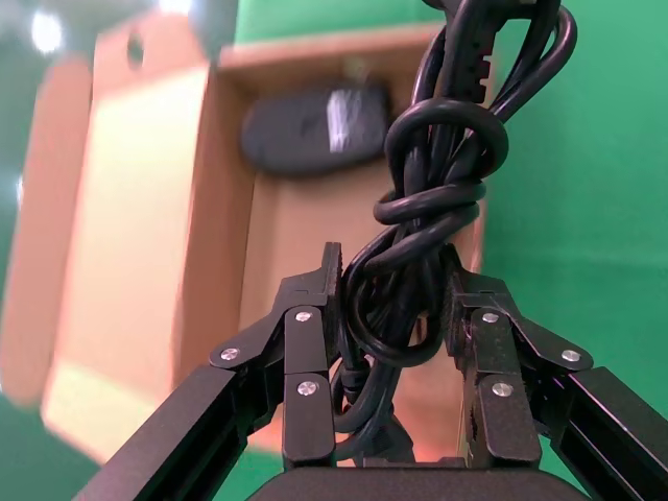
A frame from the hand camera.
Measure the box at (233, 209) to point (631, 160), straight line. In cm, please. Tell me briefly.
Approximately 24.7 cm.

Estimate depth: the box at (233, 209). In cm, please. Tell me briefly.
Close to 31.9 cm.

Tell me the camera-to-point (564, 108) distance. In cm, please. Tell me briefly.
Point (564, 108) sits about 25.8 cm away.

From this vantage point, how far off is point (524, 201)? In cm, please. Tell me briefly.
That's 25.9 cm.

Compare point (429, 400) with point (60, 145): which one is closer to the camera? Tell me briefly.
The closer one is point (429, 400).

